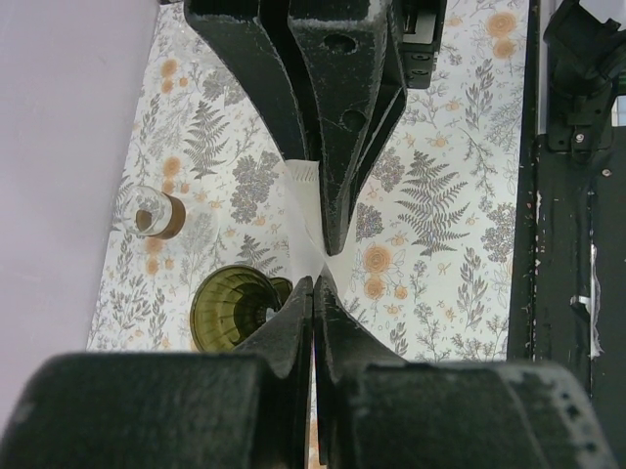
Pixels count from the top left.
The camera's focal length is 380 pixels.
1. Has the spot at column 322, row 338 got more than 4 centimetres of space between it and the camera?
yes
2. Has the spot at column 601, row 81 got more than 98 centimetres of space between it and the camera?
no
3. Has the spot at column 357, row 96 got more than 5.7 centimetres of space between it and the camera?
yes
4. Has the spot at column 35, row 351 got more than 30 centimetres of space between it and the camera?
yes
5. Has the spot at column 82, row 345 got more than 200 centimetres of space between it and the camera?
no
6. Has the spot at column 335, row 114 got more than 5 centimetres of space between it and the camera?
yes
